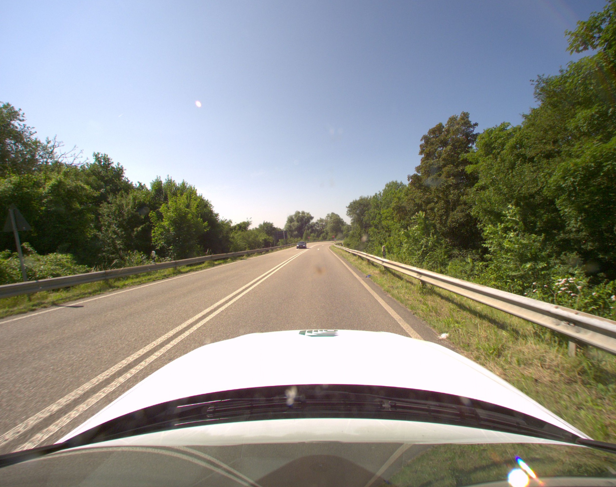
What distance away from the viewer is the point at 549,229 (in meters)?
9.49

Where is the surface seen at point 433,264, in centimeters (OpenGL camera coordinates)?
(662, -109, -1233)

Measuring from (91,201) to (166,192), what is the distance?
1074 centimetres

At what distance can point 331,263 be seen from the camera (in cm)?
1547

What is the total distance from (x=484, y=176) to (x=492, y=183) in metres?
0.62

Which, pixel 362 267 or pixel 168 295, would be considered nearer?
pixel 168 295

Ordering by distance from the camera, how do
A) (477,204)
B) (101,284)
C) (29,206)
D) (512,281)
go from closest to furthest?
(512,281), (101,284), (477,204), (29,206)

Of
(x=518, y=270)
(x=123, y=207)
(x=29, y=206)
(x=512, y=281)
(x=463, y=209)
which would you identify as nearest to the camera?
(x=512, y=281)

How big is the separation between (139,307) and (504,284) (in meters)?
10.1

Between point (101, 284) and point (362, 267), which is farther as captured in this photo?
point (362, 267)

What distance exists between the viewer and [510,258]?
757cm

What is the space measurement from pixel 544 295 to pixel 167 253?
2640 centimetres

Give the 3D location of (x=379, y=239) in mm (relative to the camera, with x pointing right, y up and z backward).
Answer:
(9184, 549, -30142)

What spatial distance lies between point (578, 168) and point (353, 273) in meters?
7.98

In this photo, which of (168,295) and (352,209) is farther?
(352,209)

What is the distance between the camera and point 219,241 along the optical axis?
31051mm

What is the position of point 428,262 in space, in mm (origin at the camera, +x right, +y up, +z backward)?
(7043, -1120, -13763)

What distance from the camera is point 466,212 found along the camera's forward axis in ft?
56.0

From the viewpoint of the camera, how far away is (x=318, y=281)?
8.85 meters

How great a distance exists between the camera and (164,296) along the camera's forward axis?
713cm

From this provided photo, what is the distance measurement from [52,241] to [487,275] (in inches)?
845

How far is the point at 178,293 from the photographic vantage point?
735 centimetres

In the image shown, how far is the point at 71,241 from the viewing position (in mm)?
14243
